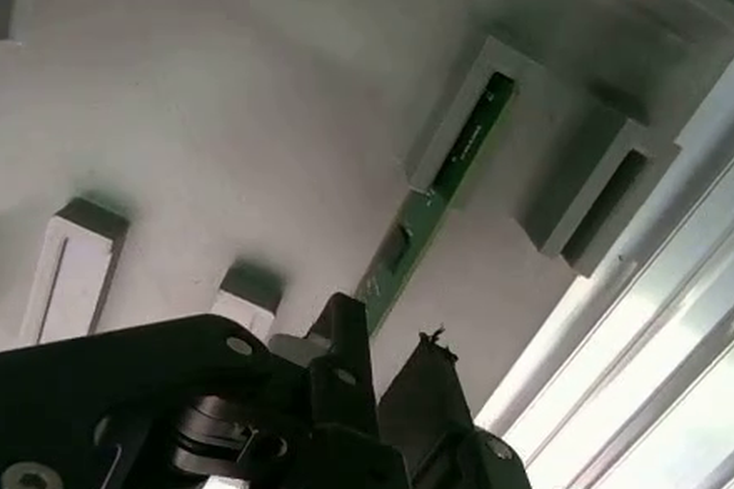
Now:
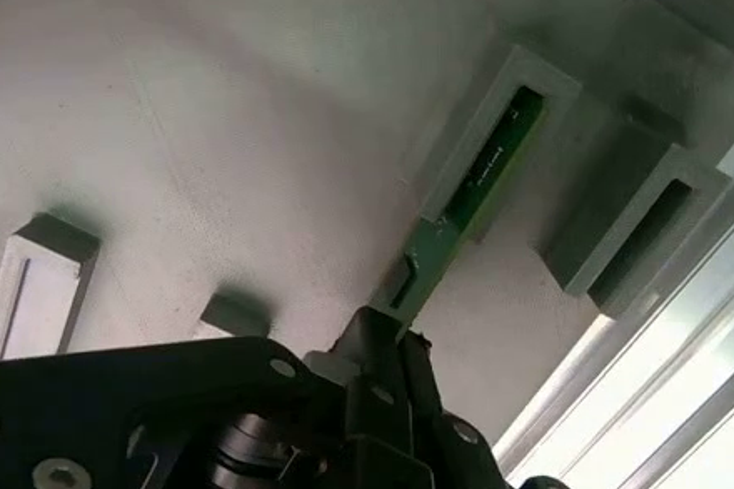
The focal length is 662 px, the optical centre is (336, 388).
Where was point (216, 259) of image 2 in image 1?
[232, 235]
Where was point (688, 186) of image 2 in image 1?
[644, 155]
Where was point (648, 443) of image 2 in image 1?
[629, 399]
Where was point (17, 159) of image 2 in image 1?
[56, 149]
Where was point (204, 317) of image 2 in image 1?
[223, 288]
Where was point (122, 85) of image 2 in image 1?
[148, 82]
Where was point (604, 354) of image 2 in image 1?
[589, 316]
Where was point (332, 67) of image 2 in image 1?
[331, 61]
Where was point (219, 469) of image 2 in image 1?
moved
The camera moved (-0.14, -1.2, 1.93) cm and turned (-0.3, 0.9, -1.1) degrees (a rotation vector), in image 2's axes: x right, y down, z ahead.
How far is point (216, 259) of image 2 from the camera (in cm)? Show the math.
Same point in image 1: (232, 235)
Lens distortion: small
Corrected for the turn = (232, 235) rotated by (0.3, -0.9, 1.1) degrees = (224, 229)
Disparity in y = 229 − 259 = -30 px
Pixels from centre = 229 − 388 = -159 px
Depth = (focal length × move down − pixels from centre × move ahead) ÷ disparity = (662 × (-1.2) − (-159) × 1.93) ÷ (-30) = (-794.4 − (-306.87)) ÷ (-30) = -487.53 ÷ (-30) = 16.3 cm
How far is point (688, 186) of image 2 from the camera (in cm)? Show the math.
Same point in image 1: (644, 155)
Lens distortion: small
Corrected for the turn = (644, 155) rotated by (0.3, -0.9, 1.1) degrees = (636, 159)
Disparity in x = 636 − 688 = -52 px
Pixels from centre = 636 − 336 = 300 px
Depth = (focal length × move right − pixels from centre × move ahead) ÷ disparity = (662 × (-0.14) − 300 × 1.93) ÷ (-52) = (-92.68 − 579) ÷ (-52) = -671.68 ÷ (-52) = 12.9 cm
